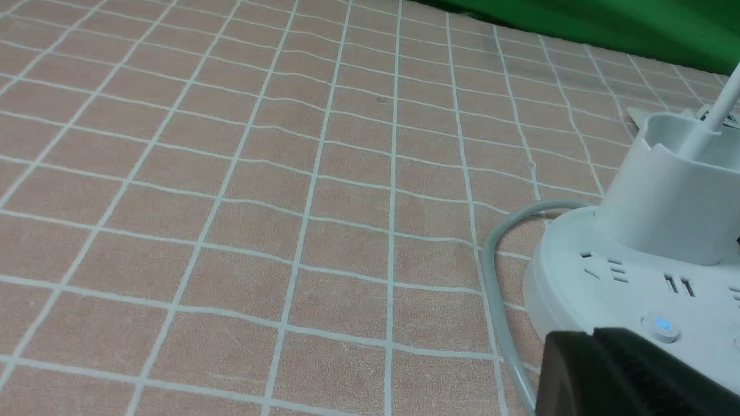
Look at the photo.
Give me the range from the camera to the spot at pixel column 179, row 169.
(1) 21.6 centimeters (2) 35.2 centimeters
(2)
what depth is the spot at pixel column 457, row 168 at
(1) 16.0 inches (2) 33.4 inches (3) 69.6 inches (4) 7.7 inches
(1)
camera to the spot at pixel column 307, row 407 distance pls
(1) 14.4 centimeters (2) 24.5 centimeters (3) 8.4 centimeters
(2)
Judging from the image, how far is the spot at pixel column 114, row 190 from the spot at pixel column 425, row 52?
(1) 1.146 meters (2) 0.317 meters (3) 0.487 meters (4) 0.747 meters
(2)
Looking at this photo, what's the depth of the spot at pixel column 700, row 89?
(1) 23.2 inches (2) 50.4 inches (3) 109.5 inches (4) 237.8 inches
(1)
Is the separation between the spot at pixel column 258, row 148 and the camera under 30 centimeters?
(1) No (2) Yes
(1)
